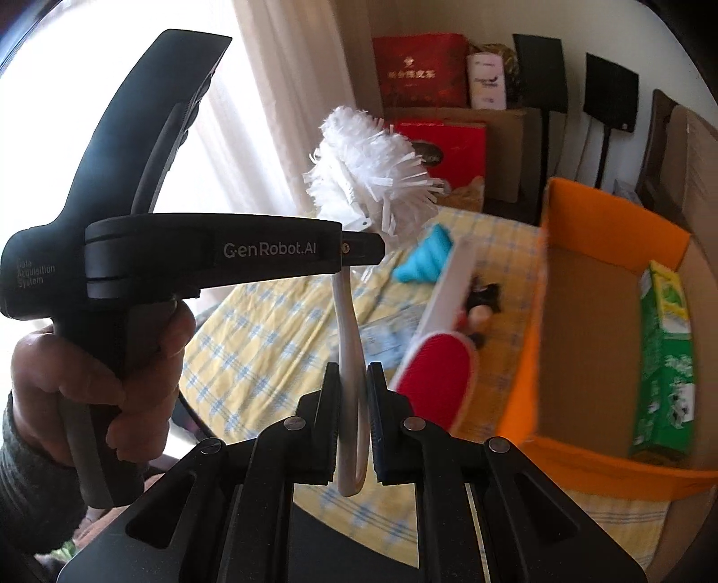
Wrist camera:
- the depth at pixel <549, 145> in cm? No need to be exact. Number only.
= 61
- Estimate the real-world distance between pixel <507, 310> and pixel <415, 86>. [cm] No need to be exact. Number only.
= 60
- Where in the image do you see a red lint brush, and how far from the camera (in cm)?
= <435, 368>, 18 cm
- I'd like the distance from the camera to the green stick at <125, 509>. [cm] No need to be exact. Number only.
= Not visible.
